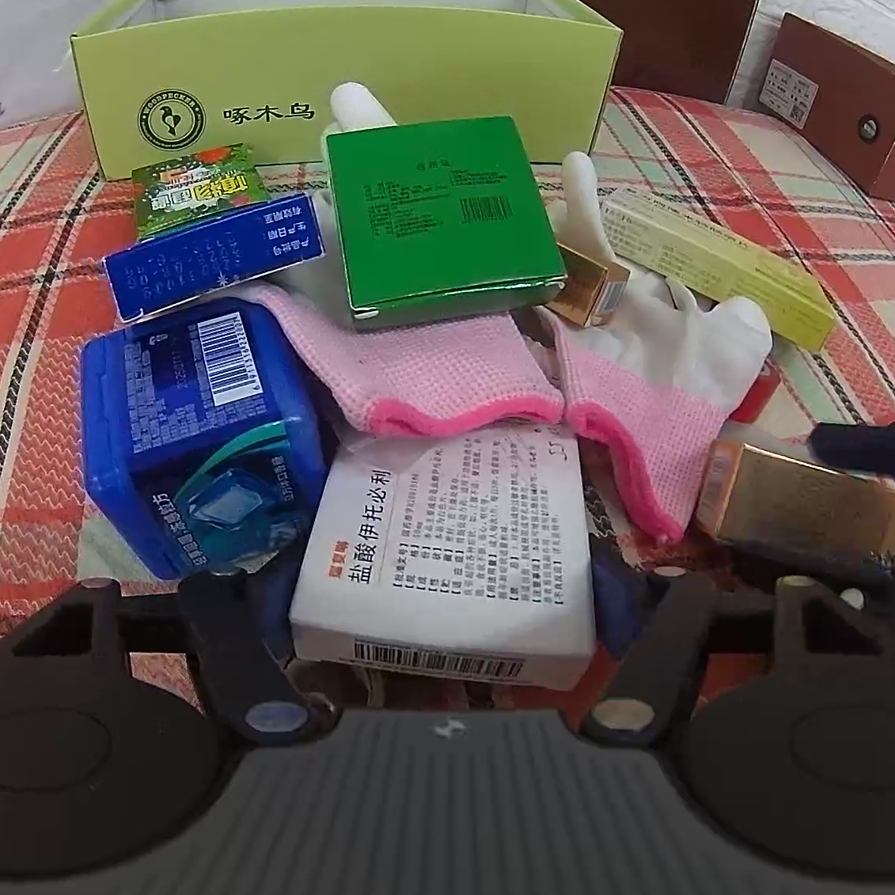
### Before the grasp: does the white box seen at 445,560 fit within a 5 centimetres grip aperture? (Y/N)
N

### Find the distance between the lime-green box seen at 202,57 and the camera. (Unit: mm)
224

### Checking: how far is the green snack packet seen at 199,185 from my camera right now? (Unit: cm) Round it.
24

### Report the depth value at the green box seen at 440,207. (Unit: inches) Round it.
6

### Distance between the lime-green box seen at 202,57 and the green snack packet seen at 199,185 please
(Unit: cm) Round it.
6

